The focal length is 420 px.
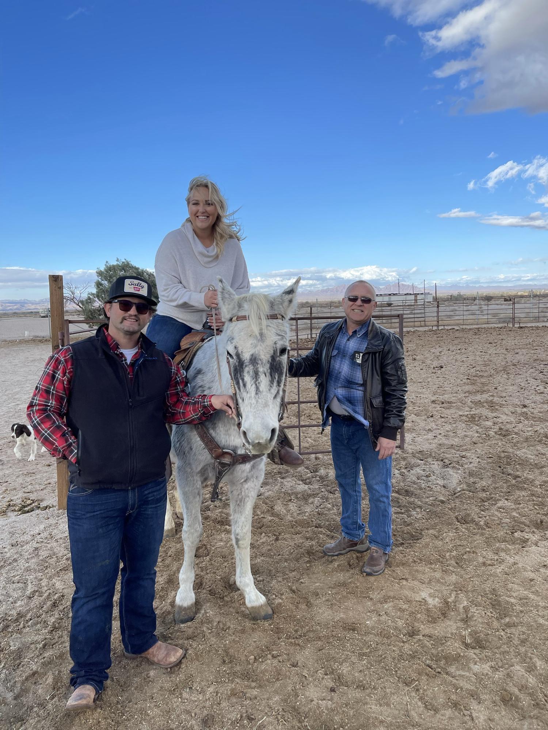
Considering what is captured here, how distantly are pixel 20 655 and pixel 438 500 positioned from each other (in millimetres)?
4391

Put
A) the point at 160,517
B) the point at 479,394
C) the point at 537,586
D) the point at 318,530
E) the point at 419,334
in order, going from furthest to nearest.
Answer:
the point at 419,334
the point at 479,394
the point at 318,530
the point at 537,586
the point at 160,517

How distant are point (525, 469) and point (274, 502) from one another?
3471 millimetres

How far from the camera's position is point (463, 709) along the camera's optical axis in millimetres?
2371

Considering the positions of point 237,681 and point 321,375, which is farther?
point 321,375

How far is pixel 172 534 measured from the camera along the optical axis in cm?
464

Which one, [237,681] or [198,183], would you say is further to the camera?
[198,183]

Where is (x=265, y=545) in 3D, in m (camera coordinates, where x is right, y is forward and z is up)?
(-0.09, 4.32, -1.87)

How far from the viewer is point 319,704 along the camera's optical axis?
7.95 ft

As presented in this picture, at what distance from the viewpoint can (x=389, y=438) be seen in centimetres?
349

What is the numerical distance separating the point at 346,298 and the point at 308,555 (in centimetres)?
253

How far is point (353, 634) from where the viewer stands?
2.98 metres

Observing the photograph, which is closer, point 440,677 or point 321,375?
point 440,677

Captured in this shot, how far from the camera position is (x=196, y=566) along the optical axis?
3.98m

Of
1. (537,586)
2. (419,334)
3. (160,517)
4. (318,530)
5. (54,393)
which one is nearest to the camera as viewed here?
(54,393)

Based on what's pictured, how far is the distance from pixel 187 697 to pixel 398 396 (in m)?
2.57

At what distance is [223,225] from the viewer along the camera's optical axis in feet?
12.3

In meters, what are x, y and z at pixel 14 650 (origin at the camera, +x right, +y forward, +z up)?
(-1.86, 2.99, -2.06)

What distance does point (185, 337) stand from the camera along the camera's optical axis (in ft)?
12.2

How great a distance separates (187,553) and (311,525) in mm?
1693

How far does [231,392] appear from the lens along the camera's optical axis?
2893mm

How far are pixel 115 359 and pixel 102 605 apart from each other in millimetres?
1474

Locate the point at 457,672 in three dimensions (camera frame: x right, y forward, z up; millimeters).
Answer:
(1155, 2615, -1930)
